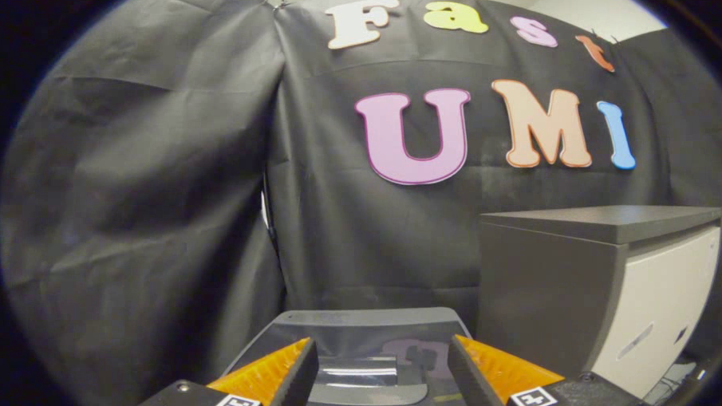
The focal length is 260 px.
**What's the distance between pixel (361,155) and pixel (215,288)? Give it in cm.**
42.5 cm

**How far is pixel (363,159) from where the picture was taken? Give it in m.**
0.556 m

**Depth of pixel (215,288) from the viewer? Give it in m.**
0.406 m

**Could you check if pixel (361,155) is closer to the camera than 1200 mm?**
yep

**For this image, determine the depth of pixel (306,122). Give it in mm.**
569 mm

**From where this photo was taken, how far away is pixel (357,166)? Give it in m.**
0.558 m

